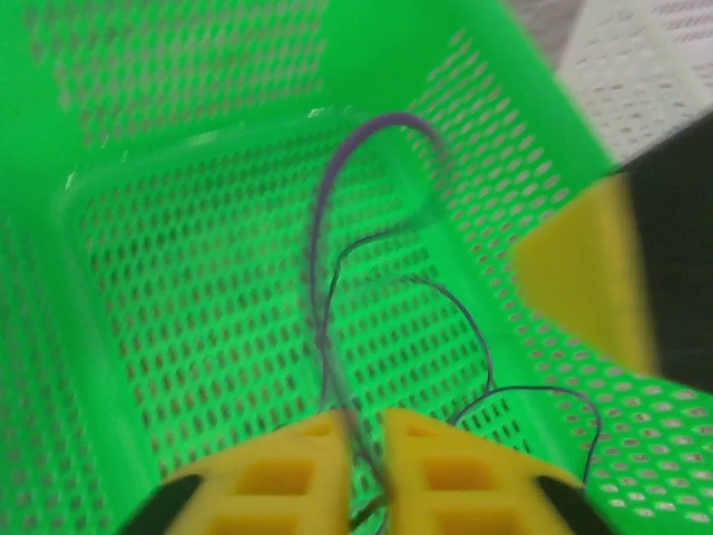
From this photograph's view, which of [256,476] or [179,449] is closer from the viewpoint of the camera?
[256,476]

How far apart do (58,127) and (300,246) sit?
12.9 cm

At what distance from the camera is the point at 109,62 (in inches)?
7.84

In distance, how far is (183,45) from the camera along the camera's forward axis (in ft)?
0.685

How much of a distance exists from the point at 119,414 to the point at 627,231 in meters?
0.209

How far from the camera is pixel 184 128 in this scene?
9.53 inches

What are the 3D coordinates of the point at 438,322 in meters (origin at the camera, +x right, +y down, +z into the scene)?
(0.042, 0.030, 0.241)

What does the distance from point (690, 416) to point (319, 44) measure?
0.248m

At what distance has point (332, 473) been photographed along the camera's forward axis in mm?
65

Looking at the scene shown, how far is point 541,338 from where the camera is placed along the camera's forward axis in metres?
0.223

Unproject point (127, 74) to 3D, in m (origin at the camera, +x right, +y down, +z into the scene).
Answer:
(-0.112, -0.093, 0.207)

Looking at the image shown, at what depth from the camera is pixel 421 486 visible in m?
0.061

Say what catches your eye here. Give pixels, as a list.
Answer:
- violet-looking cable [314, 246]

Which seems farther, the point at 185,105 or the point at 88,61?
the point at 185,105

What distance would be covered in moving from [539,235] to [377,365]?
5.95 inches

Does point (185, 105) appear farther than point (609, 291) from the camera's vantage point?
Yes

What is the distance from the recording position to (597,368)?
0.201 metres

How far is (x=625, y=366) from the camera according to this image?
75mm
